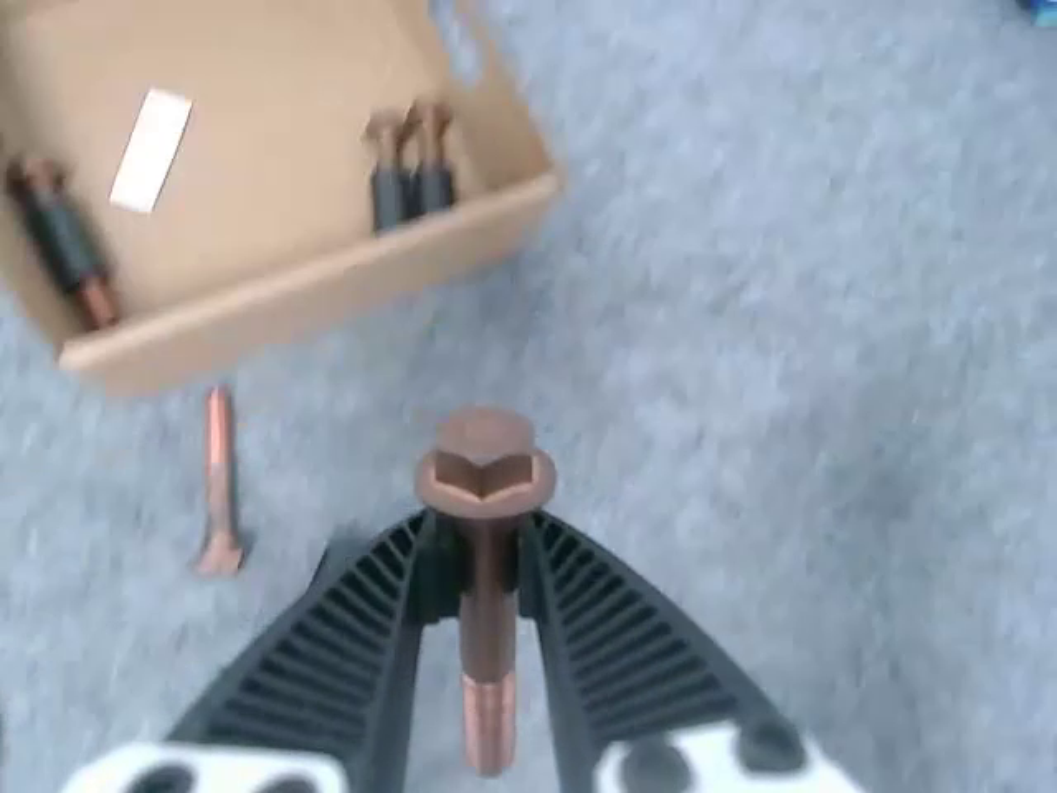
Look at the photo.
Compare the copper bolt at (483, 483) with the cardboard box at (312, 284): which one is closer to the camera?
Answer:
The copper bolt.
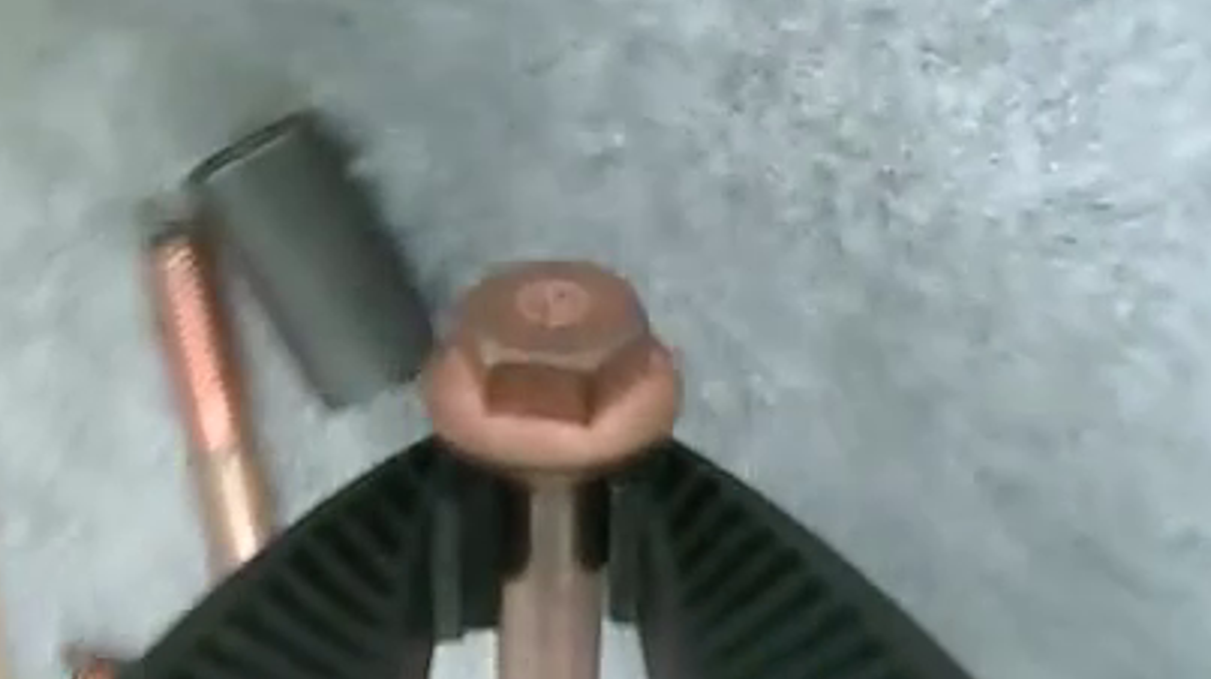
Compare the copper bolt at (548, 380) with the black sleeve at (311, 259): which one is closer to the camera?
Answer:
The copper bolt.
